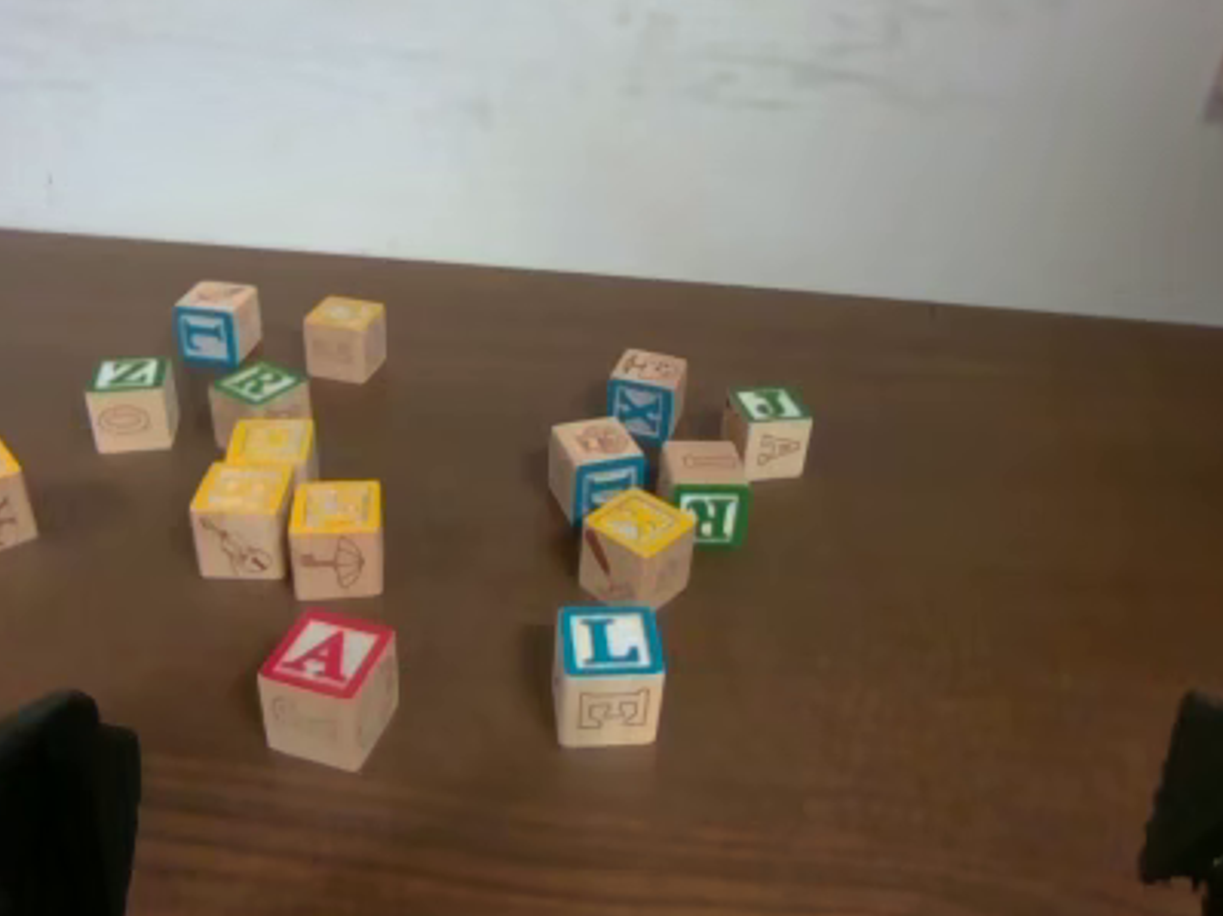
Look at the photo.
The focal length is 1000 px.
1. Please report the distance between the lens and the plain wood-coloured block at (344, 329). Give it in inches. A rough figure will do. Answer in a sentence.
Measured from the camera, the plain wood-coloured block at (344, 329) is 19 in away.
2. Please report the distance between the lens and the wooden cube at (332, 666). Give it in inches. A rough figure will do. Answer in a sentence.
Measured from the camera, the wooden cube at (332, 666) is 11 in away.
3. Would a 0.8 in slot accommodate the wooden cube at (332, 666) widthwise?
Nope
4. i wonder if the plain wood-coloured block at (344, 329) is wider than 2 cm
Yep
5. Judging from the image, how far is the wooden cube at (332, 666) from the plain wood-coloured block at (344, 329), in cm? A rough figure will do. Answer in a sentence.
The 3D distance between the wooden cube at (332, 666) and the plain wood-coloured block at (344, 329) comes to 23 cm.
